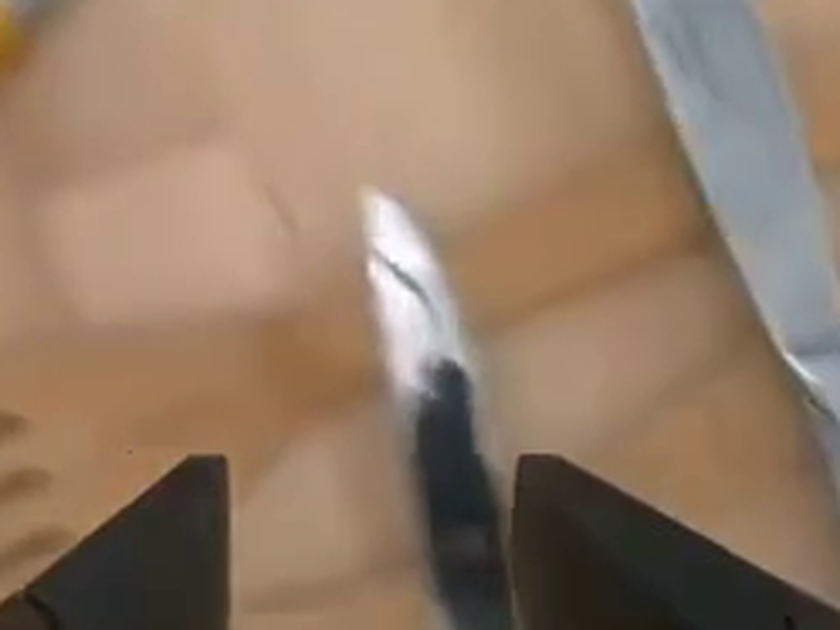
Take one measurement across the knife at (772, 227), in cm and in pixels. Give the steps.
Actual span ≈ 1.8 cm
Opposite edges: (726, 246), (824, 207)
Span in pixels = √((824 − 726)² + (246 − 207)²) = 105 px
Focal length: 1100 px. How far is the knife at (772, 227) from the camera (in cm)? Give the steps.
Depth = focal length × actual span ÷ span in pixels = 1100 × 1.8 ÷ 105 = 18.9 cm
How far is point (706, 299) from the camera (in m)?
0.202
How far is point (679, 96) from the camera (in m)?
0.194
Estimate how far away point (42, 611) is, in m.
0.071
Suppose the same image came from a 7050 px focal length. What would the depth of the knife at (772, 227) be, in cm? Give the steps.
Depth = focal length × actual span ÷ span in pixels = 7050 × 1.8 ÷ 105 = 120.9 cm
